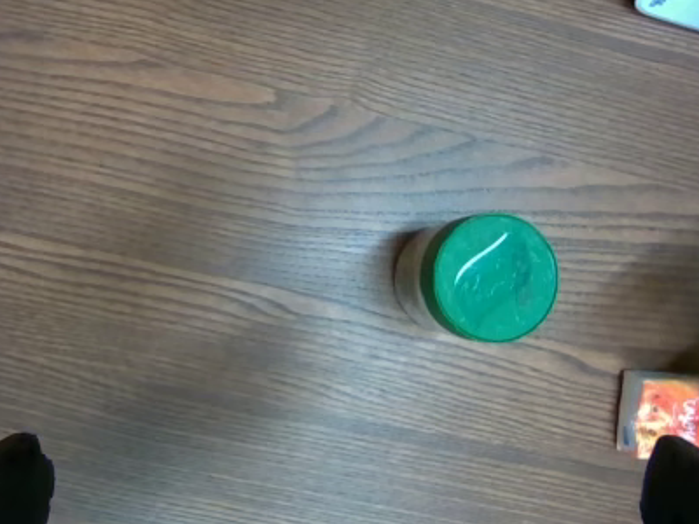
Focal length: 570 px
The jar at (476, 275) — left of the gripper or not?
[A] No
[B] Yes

A

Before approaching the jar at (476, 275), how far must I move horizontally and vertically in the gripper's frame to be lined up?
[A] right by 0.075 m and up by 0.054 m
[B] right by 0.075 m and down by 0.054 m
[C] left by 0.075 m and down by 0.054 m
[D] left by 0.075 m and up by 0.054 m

B

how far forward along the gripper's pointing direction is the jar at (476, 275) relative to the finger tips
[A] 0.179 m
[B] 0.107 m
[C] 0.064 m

A

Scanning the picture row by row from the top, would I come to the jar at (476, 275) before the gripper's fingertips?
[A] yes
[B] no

A

